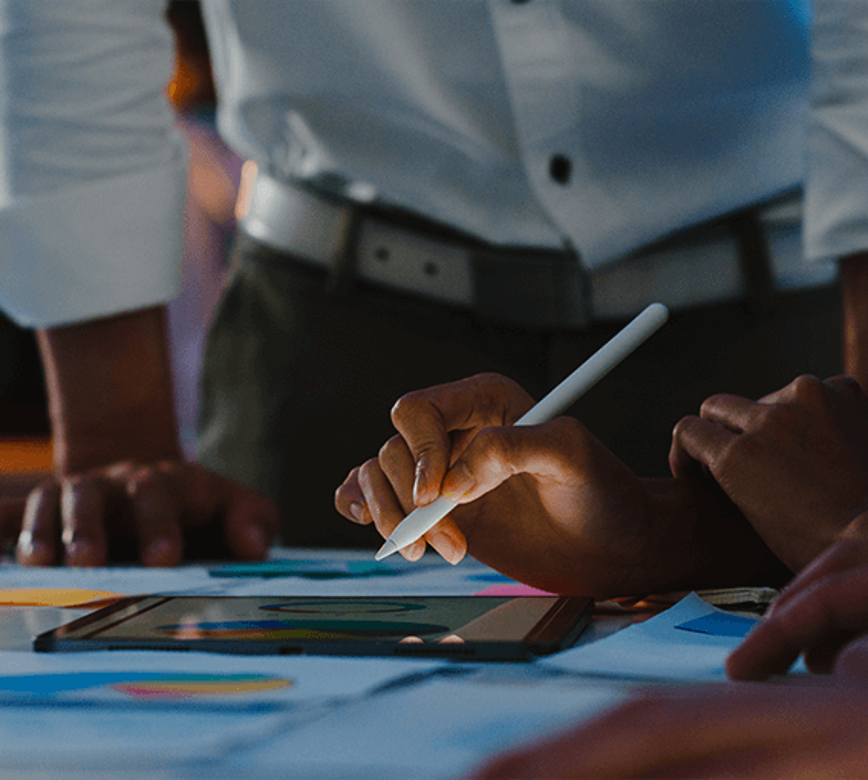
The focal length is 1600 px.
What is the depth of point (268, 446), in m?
1.09
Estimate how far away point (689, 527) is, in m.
0.66
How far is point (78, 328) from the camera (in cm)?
103.1
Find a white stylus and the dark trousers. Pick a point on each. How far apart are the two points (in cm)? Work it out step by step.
White stylus: at (541, 414), depth ≈ 65.1 cm
Dark trousers: at (400, 345), depth ≈ 104.1 cm
Gap across the image ≈ 7.6 cm
Depth gap = 104.1 − 65.1 = 39.0 cm
Straight-line distance = √(gap across the image² + depth gap²) = √(7.6² + 39.0²) = 39.7 cm
